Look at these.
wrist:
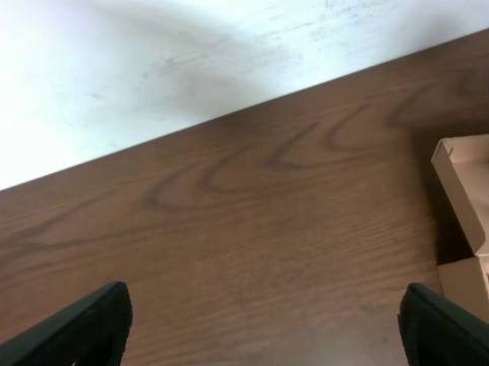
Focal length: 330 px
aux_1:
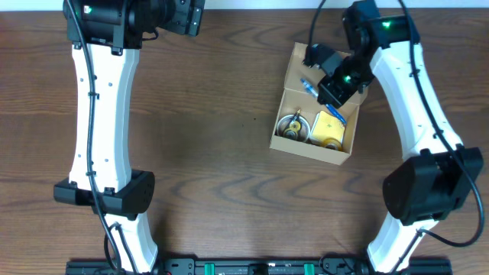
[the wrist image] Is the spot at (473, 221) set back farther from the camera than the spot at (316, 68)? No.
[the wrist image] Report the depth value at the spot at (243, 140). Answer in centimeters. Its depth is about 52.9 centimetres.
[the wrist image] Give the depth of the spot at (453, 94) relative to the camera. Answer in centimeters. The depth is 51.7 centimetres.
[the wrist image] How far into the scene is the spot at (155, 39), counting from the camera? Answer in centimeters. Looks like 37.2 centimetres.
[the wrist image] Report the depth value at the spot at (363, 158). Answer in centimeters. I'd estimate 49.7 centimetres.
